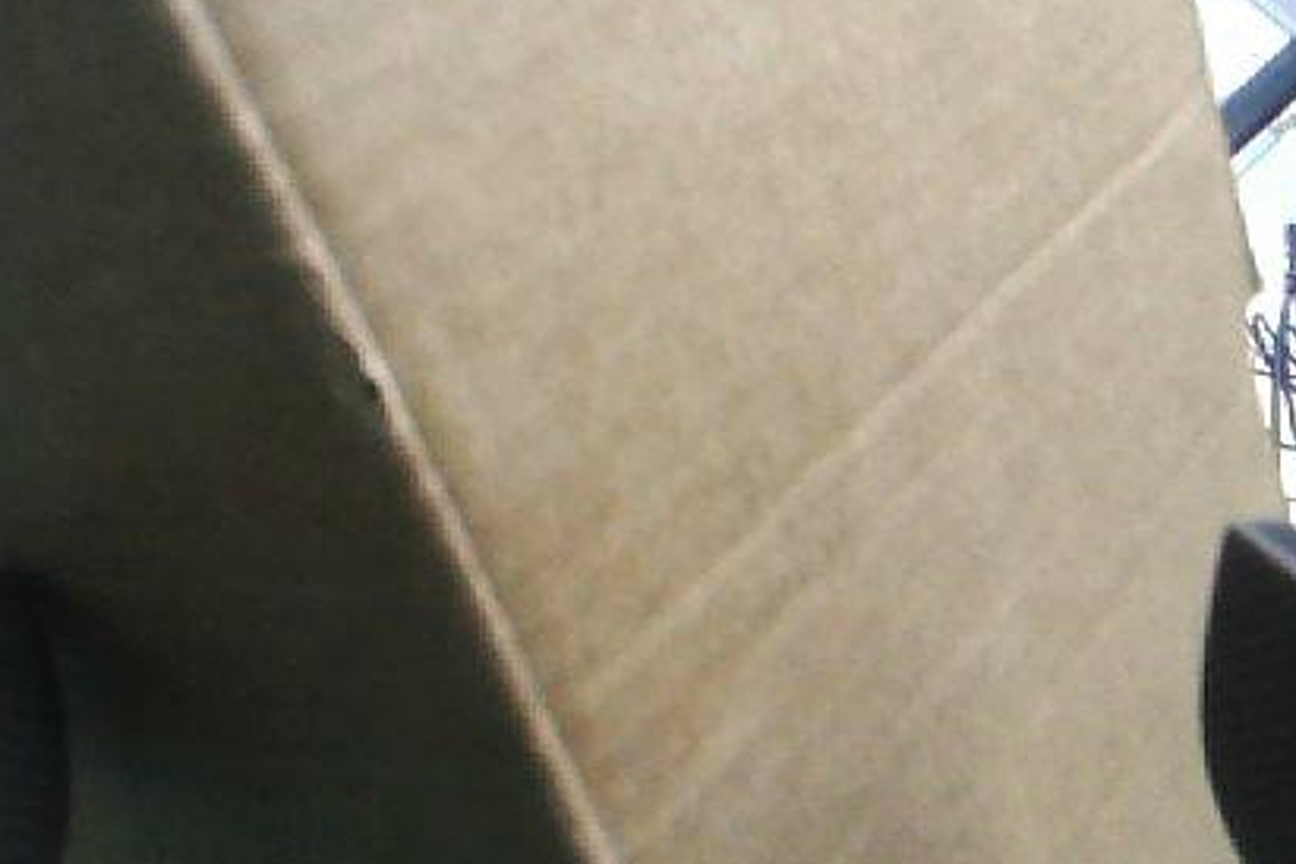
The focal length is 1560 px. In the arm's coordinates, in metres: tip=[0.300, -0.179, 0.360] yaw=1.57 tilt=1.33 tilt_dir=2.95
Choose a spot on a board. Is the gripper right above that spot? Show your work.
Board: at (717, 203)
Where the gripper would land: (634, 661)
Error right in the picture: about -0.009 m (measured parallel to the ground, though from here the point appears right of the landing spot)
Error up in the picture: about 0.024 m
Picture right, in the arm's axes = (cos(yaw), sin(yaw)) = (cos(1.57), sin(1.57)) = (0.001, 1.000)
Picture up, in the arm's axes = (-sin(yaw), cos(yaw)) = (-1.000, 0.001)
Move = error right * picture right + error up * picture up = -0.009 * (0.001, 1.000) + 0.024 * (-1.000, 0.001) = (-0.024, -0.009) m
Goal = tip + move = (0.300, -0.179) + (-0.024, -0.009) = (0.276, -0.188) m
Distance to move = sqrt((-0.024)^2 + (-0.009)^2) = 0.026 m
Lined up (within 0.02 m)? 0.026 >= 0.02, so no
